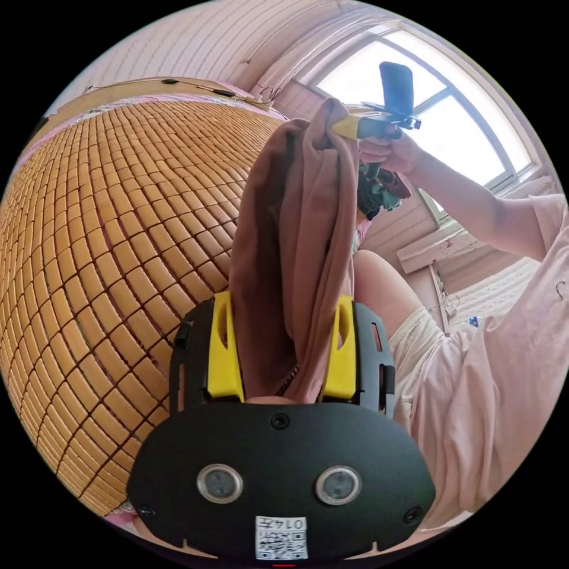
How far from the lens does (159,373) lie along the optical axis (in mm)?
116

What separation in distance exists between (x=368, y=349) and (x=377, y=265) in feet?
1.329

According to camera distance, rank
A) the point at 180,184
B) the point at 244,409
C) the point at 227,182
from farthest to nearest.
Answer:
the point at 227,182 > the point at 180,184 > the point at 244,409

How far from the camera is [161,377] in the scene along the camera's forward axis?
4.57 inches

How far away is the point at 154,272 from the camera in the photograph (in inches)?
5.77

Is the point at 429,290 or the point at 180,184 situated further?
the point at 429,290

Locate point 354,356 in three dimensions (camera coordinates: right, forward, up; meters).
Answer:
(0.032, 0.073, -0.032)

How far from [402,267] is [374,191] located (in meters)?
1.209

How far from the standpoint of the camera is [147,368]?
0.365 ft

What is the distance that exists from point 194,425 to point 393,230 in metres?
1.880

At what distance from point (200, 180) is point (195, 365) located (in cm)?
29.4

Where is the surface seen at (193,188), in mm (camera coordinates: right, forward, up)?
(-149, 212, 161)

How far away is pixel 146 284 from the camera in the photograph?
13.8 cm

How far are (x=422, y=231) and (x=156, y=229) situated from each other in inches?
75.42

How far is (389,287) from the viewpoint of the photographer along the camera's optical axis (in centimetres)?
35.8

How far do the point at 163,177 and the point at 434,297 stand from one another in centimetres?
153.7

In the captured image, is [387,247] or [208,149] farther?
[387,247]

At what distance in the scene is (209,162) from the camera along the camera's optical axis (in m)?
0.257

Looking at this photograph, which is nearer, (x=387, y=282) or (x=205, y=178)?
(x=205, y=178)

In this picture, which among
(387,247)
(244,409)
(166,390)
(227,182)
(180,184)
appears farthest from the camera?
(387,247)

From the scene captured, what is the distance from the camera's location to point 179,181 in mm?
201

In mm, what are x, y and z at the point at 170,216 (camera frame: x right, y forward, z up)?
(-154, 175, 97)

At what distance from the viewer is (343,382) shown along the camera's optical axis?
6.3 centimetres
